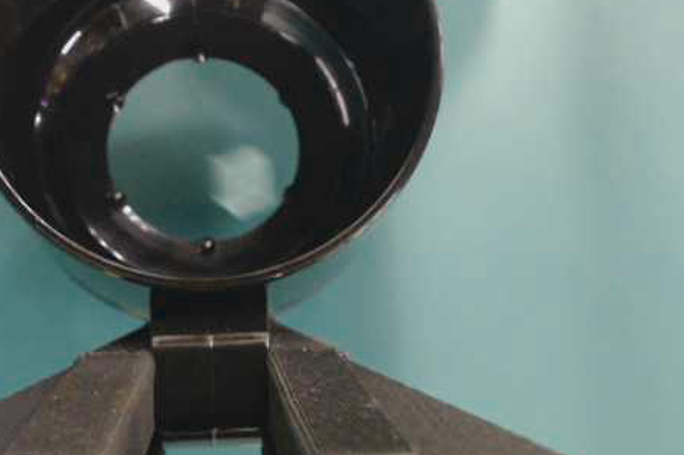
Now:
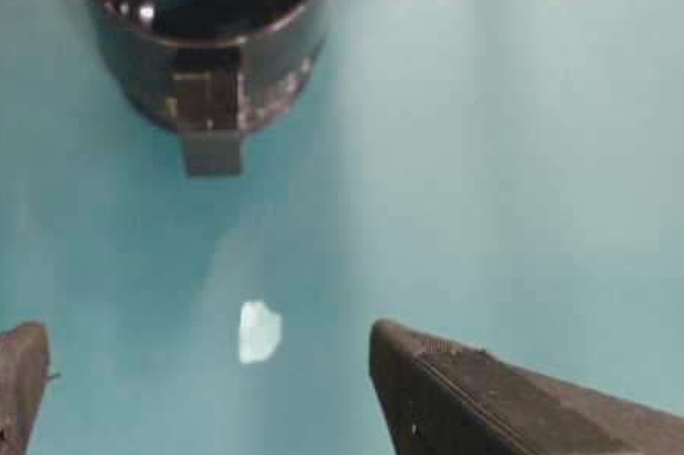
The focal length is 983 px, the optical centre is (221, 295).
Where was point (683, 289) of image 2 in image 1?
out of view
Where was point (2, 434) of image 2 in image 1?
on the gripper
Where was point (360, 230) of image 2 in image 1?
hidden
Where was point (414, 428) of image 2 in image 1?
on the gripper
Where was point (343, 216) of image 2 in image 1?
hidden
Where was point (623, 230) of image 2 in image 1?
out of view
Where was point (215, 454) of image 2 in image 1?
out of view
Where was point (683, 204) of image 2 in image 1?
out of view
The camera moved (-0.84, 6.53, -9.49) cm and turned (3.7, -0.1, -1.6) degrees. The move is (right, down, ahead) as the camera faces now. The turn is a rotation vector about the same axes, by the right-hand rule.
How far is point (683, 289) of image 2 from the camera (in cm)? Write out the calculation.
Match in image 1: out of view, so can't triangulate
Estimated depth: about 29.2 cm
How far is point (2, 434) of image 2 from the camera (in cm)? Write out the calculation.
Match in image 1: it moves with the camera, so can't triangulate
Estimated depth: about 14.2 cm
